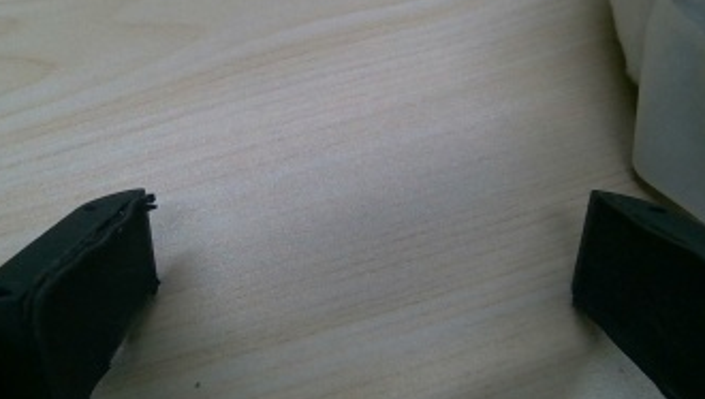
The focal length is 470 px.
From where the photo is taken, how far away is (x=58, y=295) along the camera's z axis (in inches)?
2.43

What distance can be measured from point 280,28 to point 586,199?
0.309 ft

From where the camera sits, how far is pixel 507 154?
0.399ft

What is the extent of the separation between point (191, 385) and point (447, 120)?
0.292 feet

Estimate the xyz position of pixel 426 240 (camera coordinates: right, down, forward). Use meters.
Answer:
(0.017, 0.010, 0.112)

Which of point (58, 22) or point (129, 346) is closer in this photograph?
point (129, 346)

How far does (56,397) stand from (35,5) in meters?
0.124

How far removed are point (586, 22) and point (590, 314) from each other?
0.089 meters

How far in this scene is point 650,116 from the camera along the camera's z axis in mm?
102

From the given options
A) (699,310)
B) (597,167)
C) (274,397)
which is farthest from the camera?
(597,167)

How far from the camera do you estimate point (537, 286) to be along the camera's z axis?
4.34 inches

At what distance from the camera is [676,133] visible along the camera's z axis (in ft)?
0.322

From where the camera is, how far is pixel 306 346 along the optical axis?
0.102 m

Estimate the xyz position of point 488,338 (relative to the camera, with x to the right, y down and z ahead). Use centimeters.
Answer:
(3.0, 3.1, 10.5)

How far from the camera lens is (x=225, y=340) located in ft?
0.333

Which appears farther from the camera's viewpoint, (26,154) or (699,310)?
(26,154)

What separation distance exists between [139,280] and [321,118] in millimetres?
61

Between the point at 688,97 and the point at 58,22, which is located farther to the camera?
the point at 58,22

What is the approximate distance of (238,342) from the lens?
0.101 m

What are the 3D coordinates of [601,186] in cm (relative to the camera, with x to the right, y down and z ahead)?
(6.2, -0.3, 12.0)

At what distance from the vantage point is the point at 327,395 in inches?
3.89

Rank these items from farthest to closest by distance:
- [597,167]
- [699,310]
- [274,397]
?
[597,167] > [274,397] > [699,310]

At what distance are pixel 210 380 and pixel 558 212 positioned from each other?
9.1 centimetres
